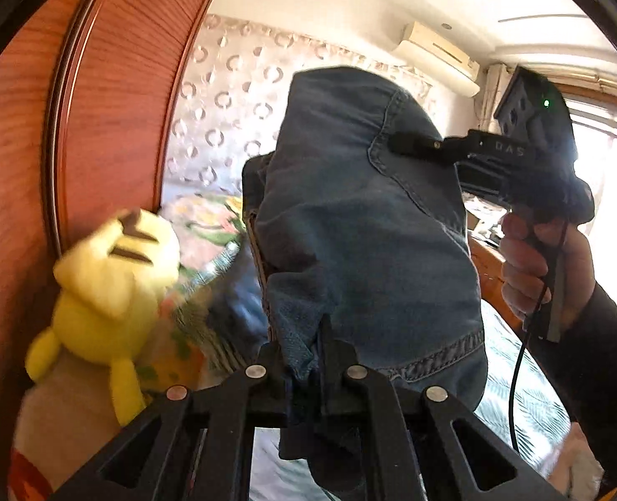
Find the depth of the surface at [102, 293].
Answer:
Approx. 0.311 m
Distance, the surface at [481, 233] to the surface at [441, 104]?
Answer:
Approx. 1.264 m
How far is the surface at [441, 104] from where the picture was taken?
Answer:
Approx. 1.913 m
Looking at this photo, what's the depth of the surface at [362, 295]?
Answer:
Approx. 0.113 m
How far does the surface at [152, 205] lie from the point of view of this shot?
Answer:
Approx. 1.034 m
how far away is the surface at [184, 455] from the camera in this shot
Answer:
Approx. 0.046 m
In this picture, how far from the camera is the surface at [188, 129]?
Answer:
Approx. 1.737 m
